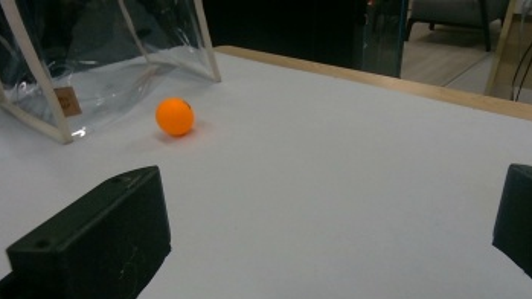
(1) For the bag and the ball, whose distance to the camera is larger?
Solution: the bag
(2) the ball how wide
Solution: 1.5 in
